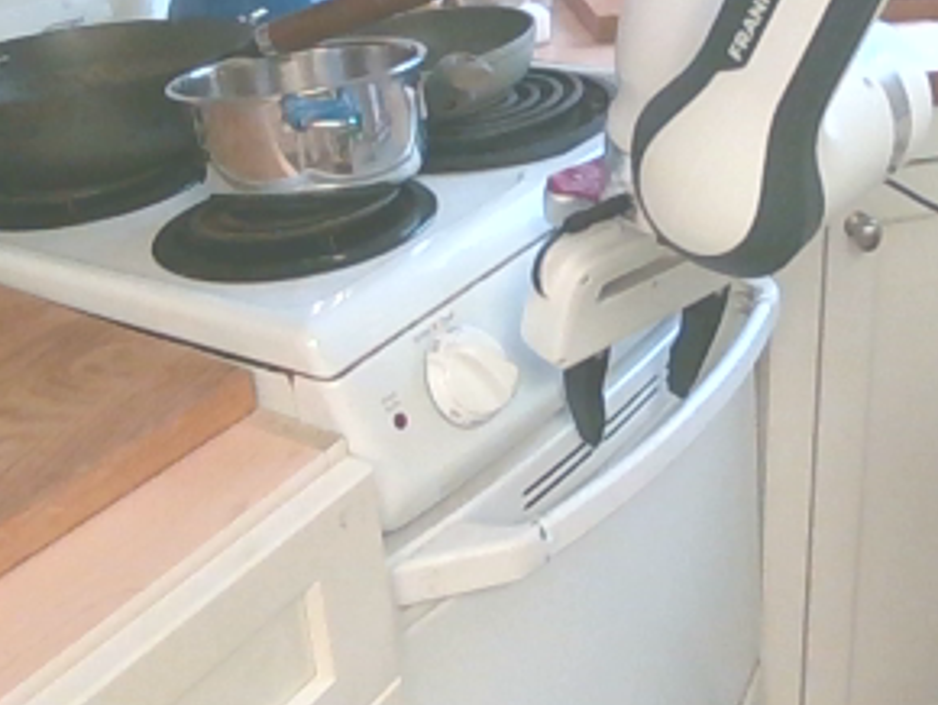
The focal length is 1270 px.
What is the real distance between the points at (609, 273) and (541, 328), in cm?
5.1
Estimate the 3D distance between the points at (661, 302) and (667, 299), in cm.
0.6
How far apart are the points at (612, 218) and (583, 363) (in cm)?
10.7
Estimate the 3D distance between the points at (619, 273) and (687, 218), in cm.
15.6
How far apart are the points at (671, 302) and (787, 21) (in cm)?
28.6
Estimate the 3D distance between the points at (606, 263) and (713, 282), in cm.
11.6
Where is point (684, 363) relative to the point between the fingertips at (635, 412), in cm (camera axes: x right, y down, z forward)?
3.4, -3.2, 0.8
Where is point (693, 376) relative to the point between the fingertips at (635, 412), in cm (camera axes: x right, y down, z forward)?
4.1, -2.3, 0.8
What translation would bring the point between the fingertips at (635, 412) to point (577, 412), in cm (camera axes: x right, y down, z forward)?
-4.0, -0.6, -3.9
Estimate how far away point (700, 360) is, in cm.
87.7
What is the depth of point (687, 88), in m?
0.60
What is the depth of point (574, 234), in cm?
72.5
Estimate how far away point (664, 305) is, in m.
0.80
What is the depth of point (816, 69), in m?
0.56
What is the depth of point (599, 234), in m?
0.74
